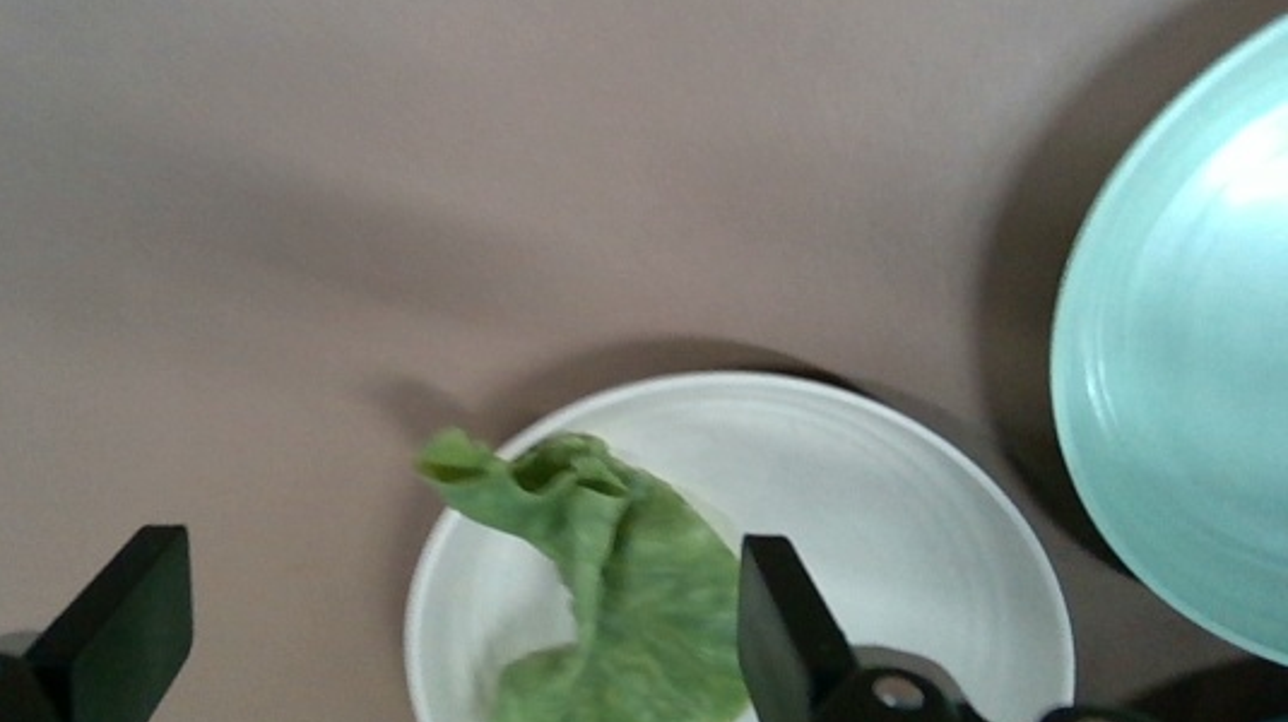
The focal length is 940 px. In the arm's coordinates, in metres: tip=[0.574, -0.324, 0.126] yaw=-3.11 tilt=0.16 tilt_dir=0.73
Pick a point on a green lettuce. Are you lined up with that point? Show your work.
Green lettuce: pixel (648, 679)
Spot straight below the gripper: (544, 344)
Error right in the picture ~ 0.033 m
Error up in the picture ~ -0.111 m
Picture right, in the arm's axes = (cos(yaw), sin(yaw)) = (cos(-3.11), sin(-3.11)) = (-1.000, -0.032)
Picture up, in the arm's axes = (-sin(yaw), cos(yaw)) = (0.032, -1.000)
Move = error right * picture right + error up * picture up = 0.033 * (-1.000, -0.032) + (-0.111) * (0.032, -1.000) = (-0.037, 0.110) m
New position = tip + move = (0.574, -0.324) + (-0.037, 0.110) = (0.537, -0.214) m
Distance to move = sqrt((-0.037)**2 + 0.110**2) = 0.116 m
Lined up (within 0.02 m)? 0.116 >= 0.02, so no
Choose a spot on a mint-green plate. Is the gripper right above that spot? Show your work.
Mint-green plate: pixel (1173, 302)
Spot straight below the gripper: (544, 344)
Error right in the picture ~ 0.176 m
Error up in the picture ~ 0.019 m
Picture right, in the arm's axes = (cos(yaw), sin(yaw)) = (cos(-3.11), sin(-3.11)) = (-1.000, -0.032)
Picture up, in the arm's axes = (-sin(yaw), cos(yaw)) = (0.032, -1.000)
Move = error right * picture right + error up * picture up = 0.176 * (-1.000, -0.032) + 0.019 * (0.032, -1.000) = (-0.175, -0.025) m
New position = tip + move = (0.574, -0.324) + (-0.175, -0.025) = (0.399, -0.349) m
Distance to move = sqrt((-0.175)**2 + (-0.025)**2) = 0.177 m
Lined up (within 0.02 m)? 0.177 >= 0.02, so no
